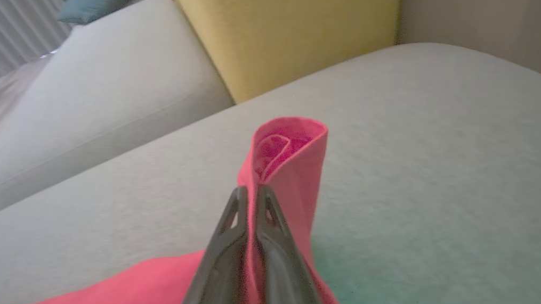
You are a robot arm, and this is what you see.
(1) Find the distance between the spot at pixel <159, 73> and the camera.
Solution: 533 mm
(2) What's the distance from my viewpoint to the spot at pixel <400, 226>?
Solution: 172 mm
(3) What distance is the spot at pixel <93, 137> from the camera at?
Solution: 453 mm
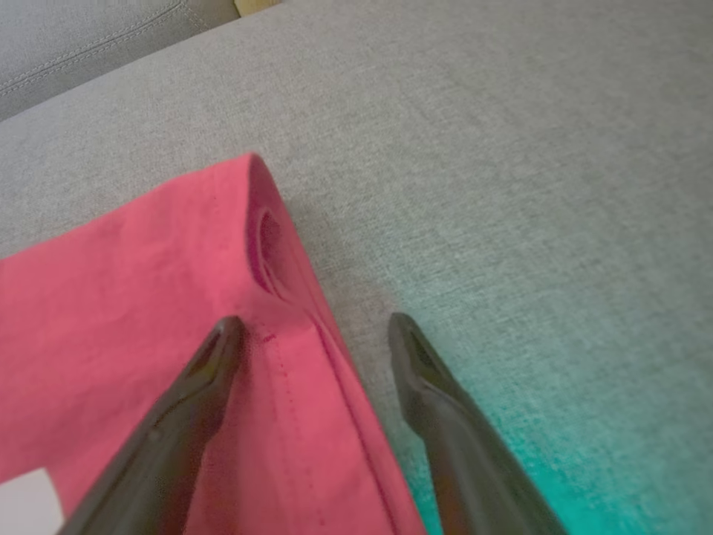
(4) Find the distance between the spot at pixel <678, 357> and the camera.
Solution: 90 mm
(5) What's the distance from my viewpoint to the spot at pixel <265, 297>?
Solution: 93 mm
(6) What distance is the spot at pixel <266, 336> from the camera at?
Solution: 95 mm
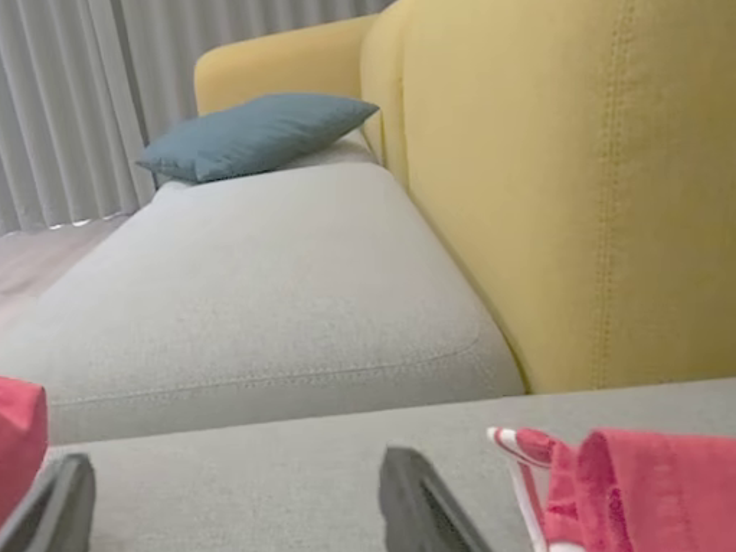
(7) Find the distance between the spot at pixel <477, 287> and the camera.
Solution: 827 mm
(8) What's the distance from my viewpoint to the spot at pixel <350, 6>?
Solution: 3628 mm
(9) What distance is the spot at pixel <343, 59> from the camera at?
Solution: 2786 mm
